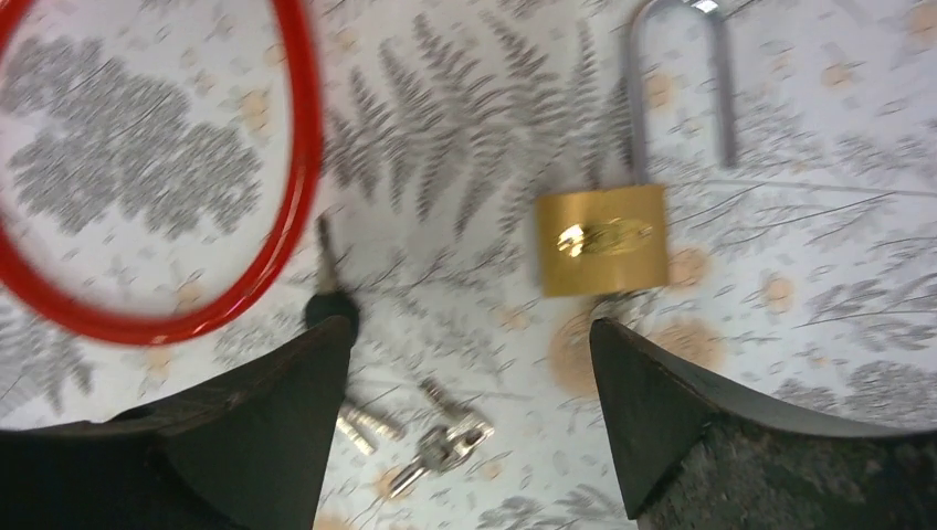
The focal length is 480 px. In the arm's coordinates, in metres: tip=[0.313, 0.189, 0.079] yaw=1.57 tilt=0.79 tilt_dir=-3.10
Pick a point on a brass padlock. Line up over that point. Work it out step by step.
Brass padlock: pixel (600, 226)
Spot straight below the gripper: (478, 296)
Gap right in the picture ≈ 0.053 m
Gap up in the picture ≈ 0.033 m
Picture right, in the arm's axes = (cos(yaw), sin(yaw)) = (cos(1.57), sin(1.57)) = (0.001, 1.000)
Picture up, in the arm's axes = (-sin(yaw), cos(yaw)) = (-1.000, 0.001)
Move = gap right * picture right + gap up * picture up = 0.053 * (0.001, 1.000) + 0.033 * (-1.000, 0.001) = (-0.033, 0.053) m
Goal = tip + move = (0.313, 0.189) + (-0.033, 0.053) = (0.280, 0.242) m
Length of the move = sqrt((-0.033)^2 + 0.053^2) = 0.062 m
Lined up before moving (within 0.02 m)? 0.062 >= 0.02, so no
